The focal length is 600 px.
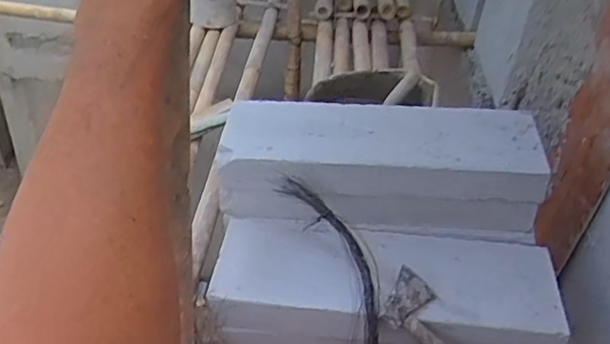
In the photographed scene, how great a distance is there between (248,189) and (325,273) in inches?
8.36

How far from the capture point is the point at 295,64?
269.7 centimetres

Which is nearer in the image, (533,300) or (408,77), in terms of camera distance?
(533,300)

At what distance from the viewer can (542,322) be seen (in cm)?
100.8

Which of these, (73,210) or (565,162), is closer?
(73,210)

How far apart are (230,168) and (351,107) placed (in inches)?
11.62

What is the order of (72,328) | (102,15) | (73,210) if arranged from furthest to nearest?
(102,15), (73,210), (72,328)

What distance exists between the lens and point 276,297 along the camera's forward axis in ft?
3.386

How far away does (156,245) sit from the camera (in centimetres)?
29.6

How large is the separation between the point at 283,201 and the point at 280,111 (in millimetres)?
197

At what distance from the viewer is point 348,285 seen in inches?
41.87

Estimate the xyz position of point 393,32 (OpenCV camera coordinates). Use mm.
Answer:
(402, -632, 2728)

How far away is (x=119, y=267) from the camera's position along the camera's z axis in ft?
0.896

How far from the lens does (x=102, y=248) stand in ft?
0.888

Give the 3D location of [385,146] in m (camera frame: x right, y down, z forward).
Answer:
(0.151, -0.048, 1.130)

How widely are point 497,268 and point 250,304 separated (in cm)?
45.7

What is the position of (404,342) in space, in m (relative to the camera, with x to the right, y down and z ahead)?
(0.171, 0.294, 1.039)

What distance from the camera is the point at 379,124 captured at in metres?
1.191

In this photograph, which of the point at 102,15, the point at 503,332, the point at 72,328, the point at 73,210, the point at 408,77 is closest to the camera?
the point at 72,328

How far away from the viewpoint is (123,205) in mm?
286

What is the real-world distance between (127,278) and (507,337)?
0.881 metres

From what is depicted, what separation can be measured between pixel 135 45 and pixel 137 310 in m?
0.133

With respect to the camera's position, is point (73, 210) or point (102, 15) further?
point (102, 15)
